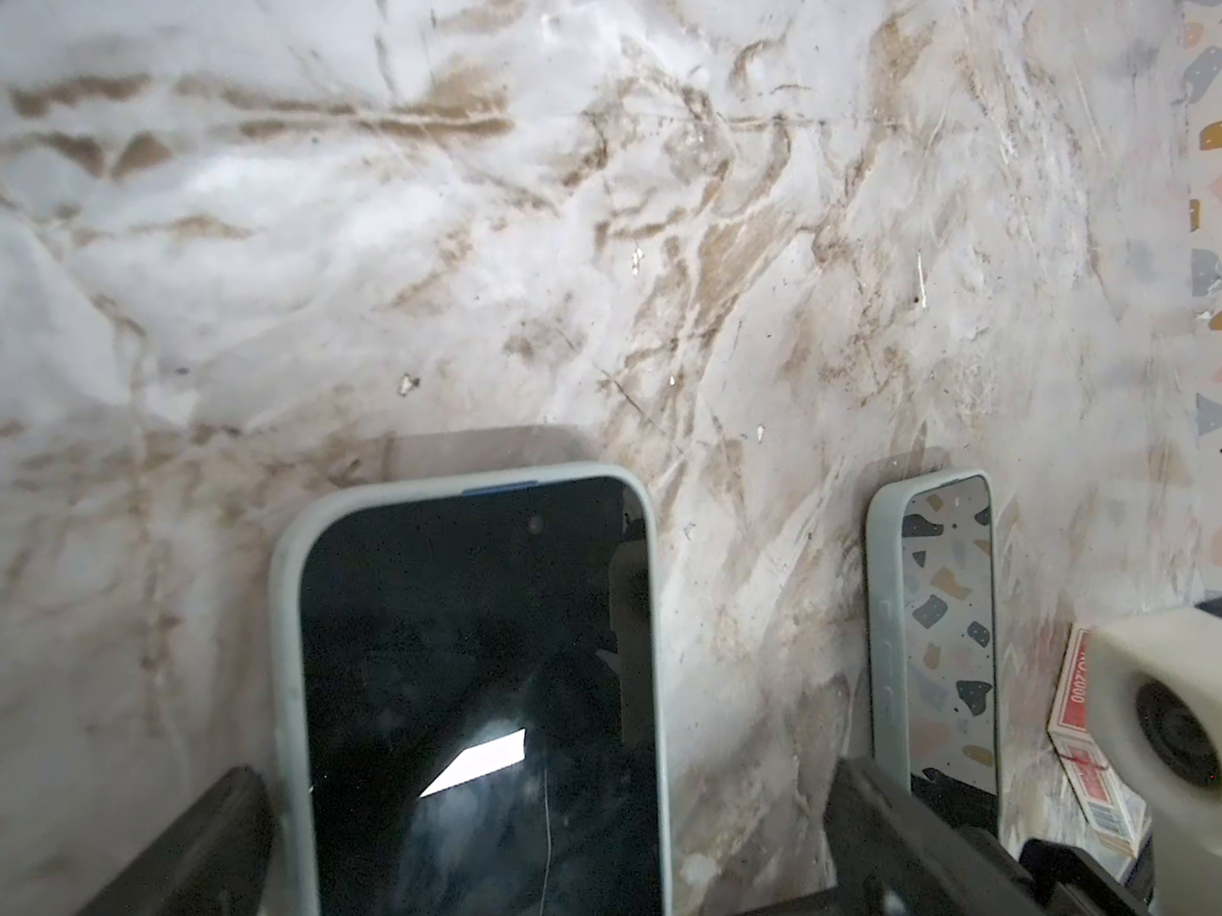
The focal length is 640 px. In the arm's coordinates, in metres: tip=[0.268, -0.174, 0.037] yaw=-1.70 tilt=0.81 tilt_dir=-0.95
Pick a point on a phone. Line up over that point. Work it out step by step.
Phone: at (471, 733)
Spot straight below the gripper: (473, 747)
Error right in the image: about 0.000 m
Error up in the image: about 0.003 m
Image right, in the arm's axes = (cos(yaw), sin(yaw)) = (cos(-1.70), sin(-1.70)) = (-0.129, -0.992)
Image up, in the arm's axes = (-sin(yaw), cos(yaw)) = (0.992, -0.129)
Move = error right * image right + error up * image up = 0.000 * (-0.129, -0.992) + 0.003 * (0.992, -0.129) = (0.003, 0.000) m
New position = tip + move = (0.268, -0.174) + (0.003, 0.000) = (0.271, -0.174) m
Distance to move = sqrt(0.003^2 + 0.000^2) = 0.003 m
Lined up before moving (within 0.02 m)? 0.003 < 0.02, so yes
